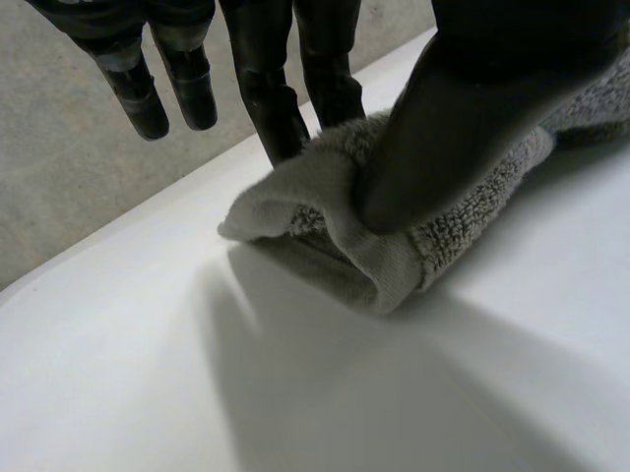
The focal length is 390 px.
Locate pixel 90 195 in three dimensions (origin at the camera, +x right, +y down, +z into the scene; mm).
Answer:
(-344, -67, 585)

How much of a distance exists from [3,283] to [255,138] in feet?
1.43

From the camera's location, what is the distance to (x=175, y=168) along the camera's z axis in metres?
0.62

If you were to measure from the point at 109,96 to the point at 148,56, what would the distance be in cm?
8.2

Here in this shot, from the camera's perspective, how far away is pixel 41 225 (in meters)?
0.57

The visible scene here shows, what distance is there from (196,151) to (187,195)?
0.16m

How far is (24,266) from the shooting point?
575 mm

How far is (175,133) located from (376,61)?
1.248 feet

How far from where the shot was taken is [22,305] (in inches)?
15.46

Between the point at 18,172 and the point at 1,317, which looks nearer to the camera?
the point at 1,317

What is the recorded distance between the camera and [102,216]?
0.60 meters

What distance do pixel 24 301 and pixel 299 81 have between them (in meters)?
0.51

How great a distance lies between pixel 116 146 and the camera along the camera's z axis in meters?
0.58

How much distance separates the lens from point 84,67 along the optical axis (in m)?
0.54

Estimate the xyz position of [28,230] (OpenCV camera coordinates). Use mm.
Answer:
(-426, -13, 566)

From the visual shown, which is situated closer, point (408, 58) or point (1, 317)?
point (1, 317)

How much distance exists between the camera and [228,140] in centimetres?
64.3

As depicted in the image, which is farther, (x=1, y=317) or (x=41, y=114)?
(x=41, y=114)

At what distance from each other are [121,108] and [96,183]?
0.12 metres

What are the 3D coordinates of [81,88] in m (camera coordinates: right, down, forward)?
(-0.333, -0.215, 0.544)

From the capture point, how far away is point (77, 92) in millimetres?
544
